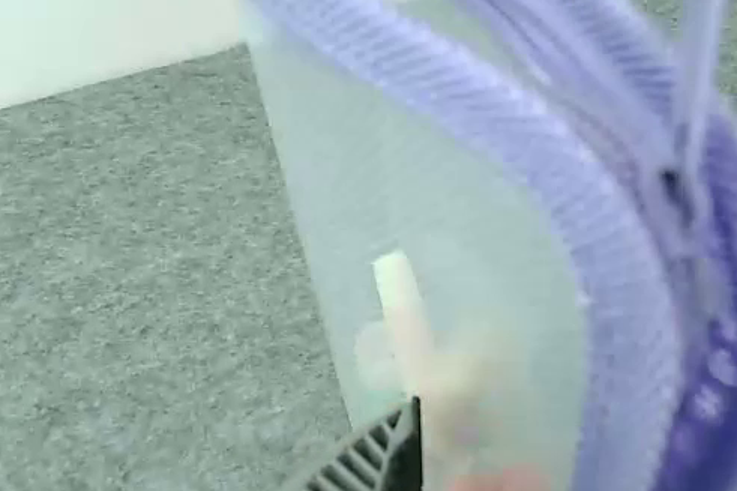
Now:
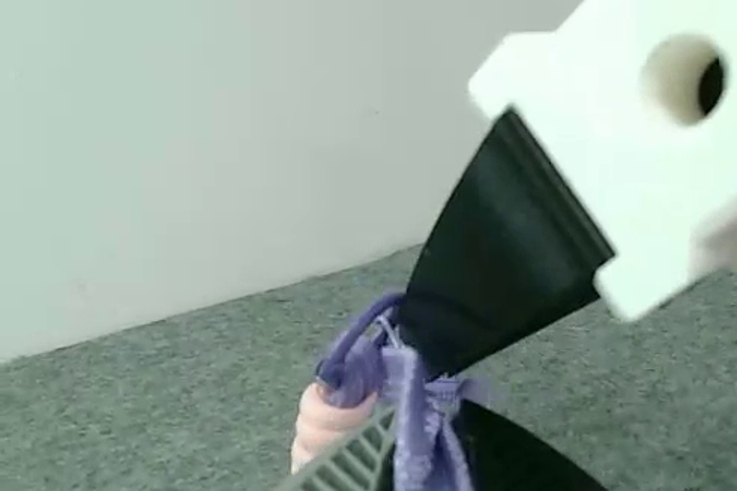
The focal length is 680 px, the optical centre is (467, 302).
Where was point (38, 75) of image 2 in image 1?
out of view
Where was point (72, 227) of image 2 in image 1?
out of view
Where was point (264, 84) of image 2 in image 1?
out of view
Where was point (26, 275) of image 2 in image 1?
out of view
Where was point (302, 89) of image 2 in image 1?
out of view
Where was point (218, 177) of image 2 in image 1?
out of view
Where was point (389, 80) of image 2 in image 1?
out of view
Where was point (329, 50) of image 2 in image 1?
out of view
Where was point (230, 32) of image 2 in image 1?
out of view
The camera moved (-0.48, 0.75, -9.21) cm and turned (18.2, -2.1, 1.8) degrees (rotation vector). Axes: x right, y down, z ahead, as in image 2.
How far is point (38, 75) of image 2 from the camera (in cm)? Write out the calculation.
In image 1: out of view, so can't triangulate
Estimated depth ≈ 46.7 cm
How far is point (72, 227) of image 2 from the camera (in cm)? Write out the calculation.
In image 1: out of view, so can't triangulate
Estimated depth ≈ 53.7 cm
